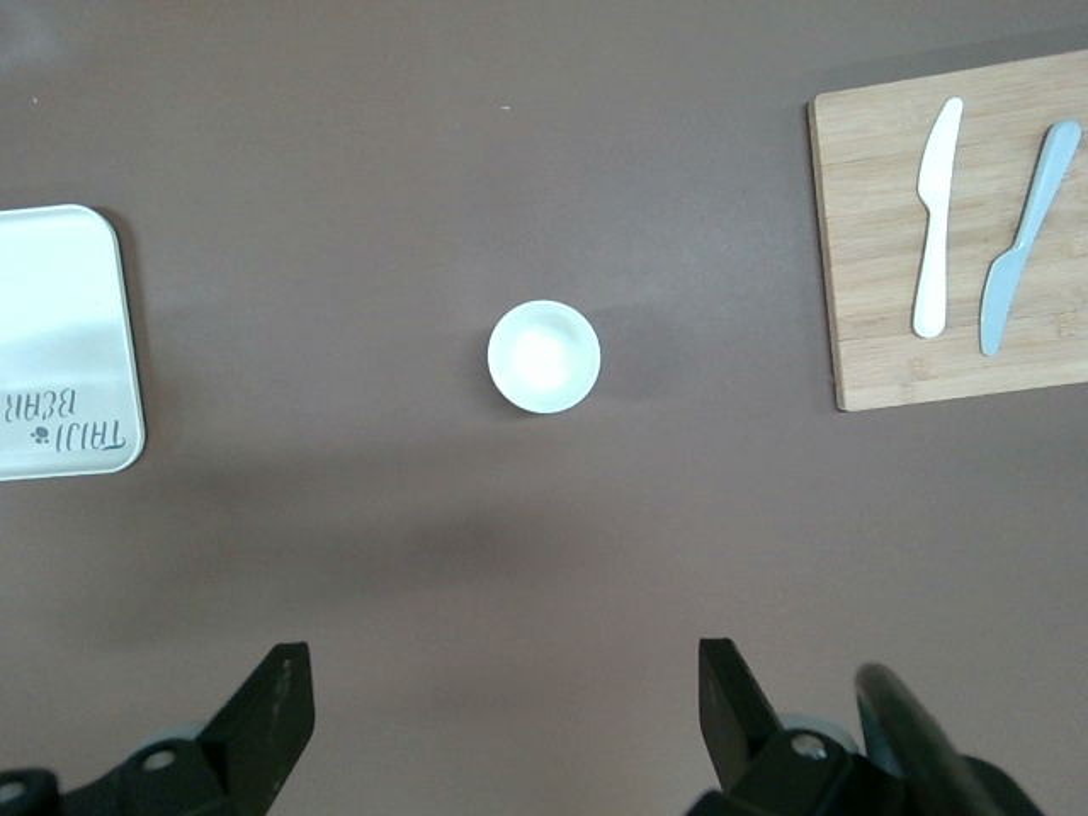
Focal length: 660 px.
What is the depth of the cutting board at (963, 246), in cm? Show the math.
Actual span ≈ 23.7 cm
Endpoints: (946, 74), (979, 393)
Span in pixels = √((979 - 946)² + (393 - 74)²) = 321 px
Distance = focal length · actual span / span in pixels = 660 · 23.7 / 321 = 48.7 cm
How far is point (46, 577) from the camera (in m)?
0.57
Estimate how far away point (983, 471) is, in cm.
51.5
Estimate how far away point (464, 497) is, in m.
0.54
